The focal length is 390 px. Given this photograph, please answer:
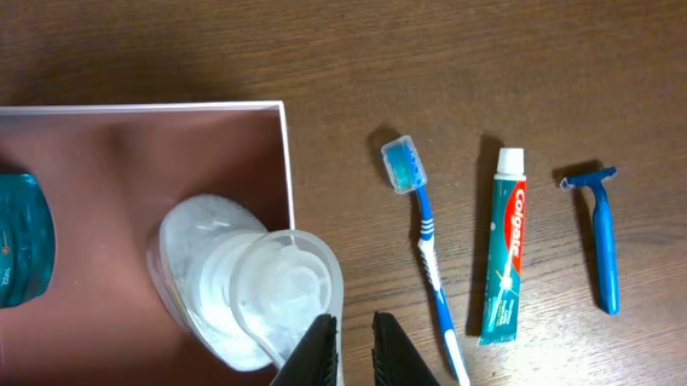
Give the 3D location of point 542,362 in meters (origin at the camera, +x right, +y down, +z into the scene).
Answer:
(0.156, 0.133, 0.298)

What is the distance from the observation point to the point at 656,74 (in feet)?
0.985

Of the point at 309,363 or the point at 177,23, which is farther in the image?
the point at 177,23

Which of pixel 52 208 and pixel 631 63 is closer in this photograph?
pixel 52 208

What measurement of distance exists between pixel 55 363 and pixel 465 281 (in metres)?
0.285

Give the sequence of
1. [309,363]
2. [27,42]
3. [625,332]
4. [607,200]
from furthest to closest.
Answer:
[625,332] > [607,200] > [27,42] > [309,363]

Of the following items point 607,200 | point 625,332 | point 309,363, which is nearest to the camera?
point 309,363

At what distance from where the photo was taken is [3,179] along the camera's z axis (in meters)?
0.231

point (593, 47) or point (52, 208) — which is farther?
point (593, 47)

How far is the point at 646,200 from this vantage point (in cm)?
30.3

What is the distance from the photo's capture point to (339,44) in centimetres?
27.5

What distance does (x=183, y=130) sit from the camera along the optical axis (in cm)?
26.4

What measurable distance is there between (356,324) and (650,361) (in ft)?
0.811

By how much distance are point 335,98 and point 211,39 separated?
92 mm

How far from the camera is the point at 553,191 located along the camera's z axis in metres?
0.295

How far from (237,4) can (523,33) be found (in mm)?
207

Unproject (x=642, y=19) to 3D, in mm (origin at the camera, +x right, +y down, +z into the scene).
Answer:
(236, -136, 298)

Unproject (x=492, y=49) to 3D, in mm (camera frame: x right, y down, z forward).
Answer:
(111, -107, 286)

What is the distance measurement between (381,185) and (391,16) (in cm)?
12.1

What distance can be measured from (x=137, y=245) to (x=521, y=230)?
263 millimetres

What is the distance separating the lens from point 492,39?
28.6 cm

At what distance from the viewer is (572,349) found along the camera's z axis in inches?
11.83

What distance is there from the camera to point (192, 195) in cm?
26.6
